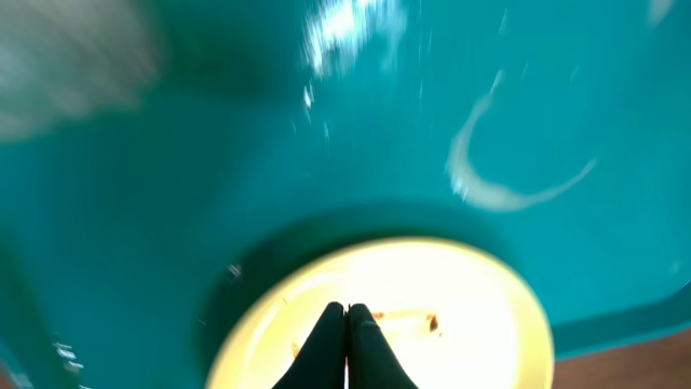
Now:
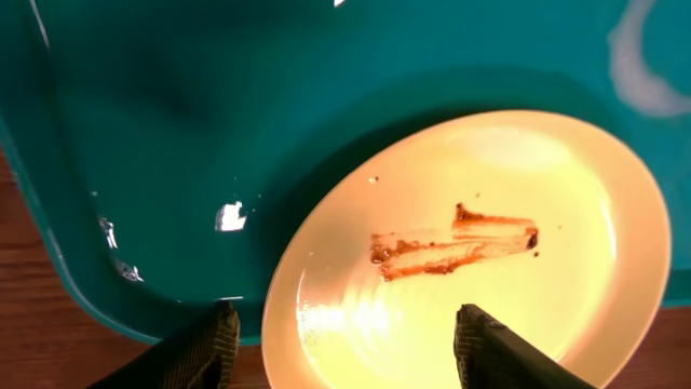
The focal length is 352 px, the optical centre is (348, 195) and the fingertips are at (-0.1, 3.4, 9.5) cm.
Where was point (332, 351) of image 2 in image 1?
out of view
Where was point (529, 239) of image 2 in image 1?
[430, 323]
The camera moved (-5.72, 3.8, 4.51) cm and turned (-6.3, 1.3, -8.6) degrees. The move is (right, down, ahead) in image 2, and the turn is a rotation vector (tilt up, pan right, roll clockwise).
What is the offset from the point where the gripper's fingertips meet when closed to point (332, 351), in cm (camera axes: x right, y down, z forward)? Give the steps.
In image 1: out of view, so can't triangulate
Estimated depth ~ 17.2 cm
Right of the camera = (x - centre x) * depth / focal length = (332 - 348) * 17.2 / 352 = -0.8 cm
Down from the camera = (y - centre y) * depth / focal length = (351 - 195) * 17.2 / 352 = 7.6 cm
From the fingertips = (right, down, depth) - fingertips = (-0.8, 7.6, 17.2) - (-0.1, 3.4, 9.5) = (-0.7, 4.2, 7.7) cm
Is that point where the fingertips would close? no
